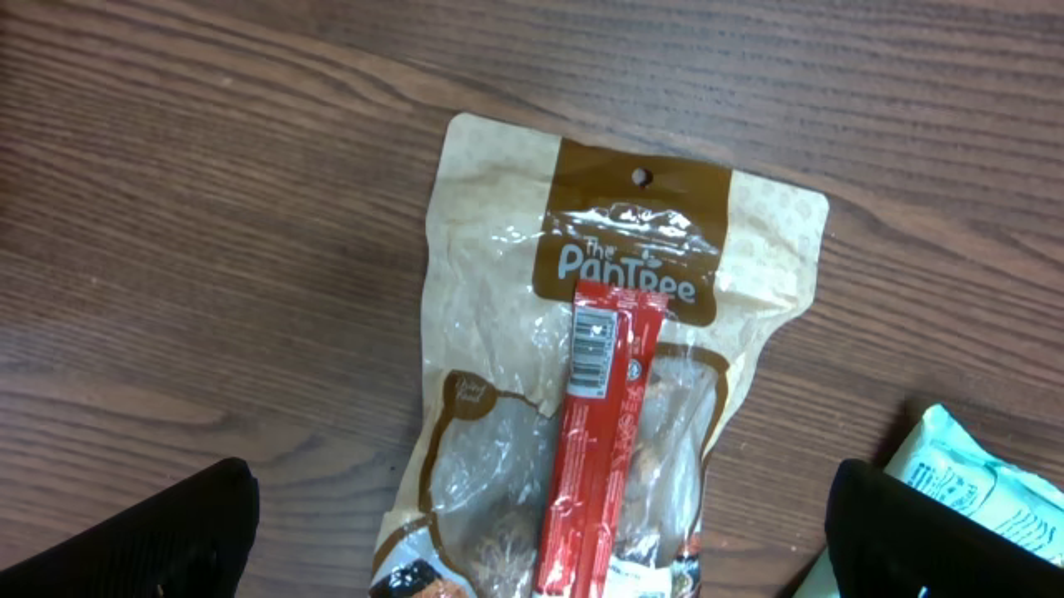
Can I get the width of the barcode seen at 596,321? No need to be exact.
15 mm
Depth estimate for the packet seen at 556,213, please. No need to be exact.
203 mm
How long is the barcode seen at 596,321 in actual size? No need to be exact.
32 mm
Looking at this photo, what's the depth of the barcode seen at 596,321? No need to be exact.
196 mm
